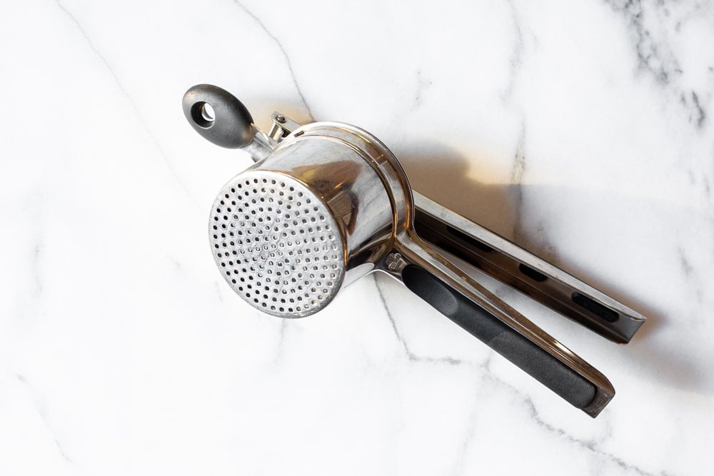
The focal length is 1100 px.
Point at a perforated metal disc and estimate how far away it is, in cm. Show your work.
Location: (277, 243)
Edges: (231, 180), (321, 307)
Span in pixels = √((321 - 231)² + (307 - 180)²) = 156 px
Real span ≈ 8.0 cm
Distance from the camera = focal length · real span / span in pixels = 1100 · 8.0 / 156 = 56.4 cm
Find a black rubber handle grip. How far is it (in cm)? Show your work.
Location: (500, 337)
Edges: (403, 270), (592, 400)
Span in pixels = √((592 - 403)² + (400 - 270)²) = 229 px
Real span ≈ 11.6 cm
Distance from the camera = focal length · real span / span in pixels = 1100 · 11.6 / 229 = 55.7 cm
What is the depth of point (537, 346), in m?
0.55
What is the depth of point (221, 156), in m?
0.66
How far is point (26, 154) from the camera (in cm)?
70.3
